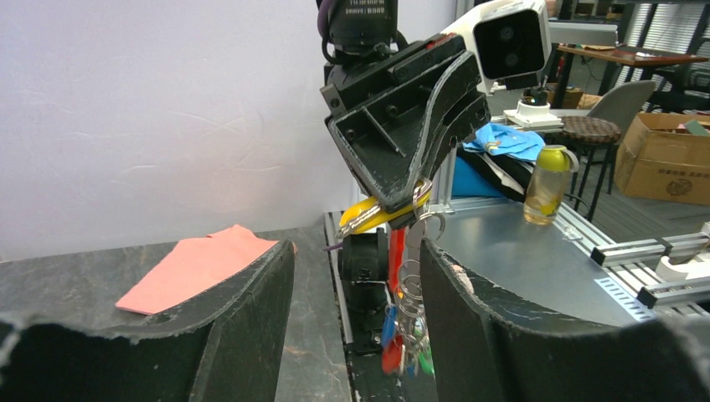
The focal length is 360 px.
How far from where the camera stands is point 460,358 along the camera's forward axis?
3.49 inches

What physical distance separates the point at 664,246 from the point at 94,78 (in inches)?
43.92

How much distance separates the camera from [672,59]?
8.557 ft

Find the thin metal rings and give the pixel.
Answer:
[410,289]

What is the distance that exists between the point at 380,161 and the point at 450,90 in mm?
65

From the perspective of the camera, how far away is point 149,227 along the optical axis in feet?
2.64

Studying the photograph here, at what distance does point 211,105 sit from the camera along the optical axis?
707 millimetres

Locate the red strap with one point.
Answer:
(395,252)

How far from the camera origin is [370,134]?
0.22 m

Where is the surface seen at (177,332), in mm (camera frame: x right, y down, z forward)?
(-32, 23, 62)

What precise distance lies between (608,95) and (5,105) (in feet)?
8.30

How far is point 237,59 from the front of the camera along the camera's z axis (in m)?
0.68

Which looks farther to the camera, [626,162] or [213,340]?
[626,162]

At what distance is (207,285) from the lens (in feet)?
2.09

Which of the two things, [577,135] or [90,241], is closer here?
[90,241]

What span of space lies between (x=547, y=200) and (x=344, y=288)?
482 mm

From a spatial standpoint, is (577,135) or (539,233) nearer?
(539,233)

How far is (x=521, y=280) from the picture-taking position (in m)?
0.66

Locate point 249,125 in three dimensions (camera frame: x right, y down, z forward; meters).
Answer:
(-0.229, -0.157, 0.739)
